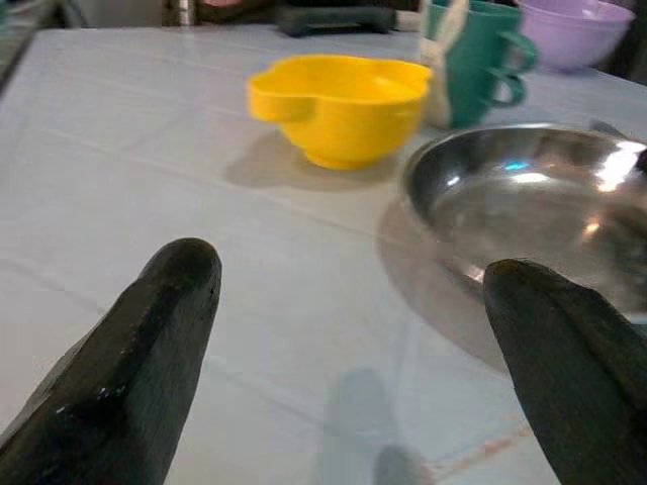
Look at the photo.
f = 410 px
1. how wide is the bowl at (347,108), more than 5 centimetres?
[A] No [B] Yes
[B]
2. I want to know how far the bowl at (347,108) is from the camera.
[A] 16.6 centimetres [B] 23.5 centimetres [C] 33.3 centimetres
[B]
